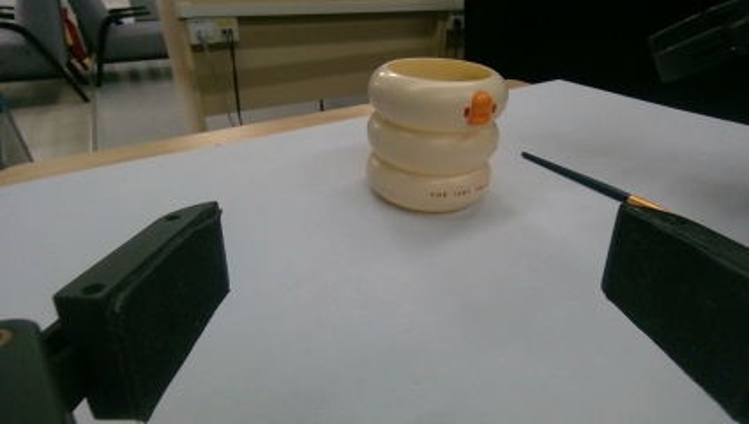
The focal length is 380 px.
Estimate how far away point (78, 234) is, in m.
0.268
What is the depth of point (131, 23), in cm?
299.5
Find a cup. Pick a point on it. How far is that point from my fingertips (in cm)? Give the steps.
Where the fingertips would meet: pixel (408, 218), depth ≈ 11.2 cm
Cup: pixel (437, 133), depth ≈ 26.6 cm
Forward = object depth - fingertip depth = 26.6 - 11.2 = 15.4 cm
Right of the fingertips ≈ 3.4 cm
Down from the fingertips ≈ -5.7 cm
Total distance = √(forward² + right² + down²) = √(15.4² + 3.4² + (-5.7)²) = 16.8 cm
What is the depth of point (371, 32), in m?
1.697
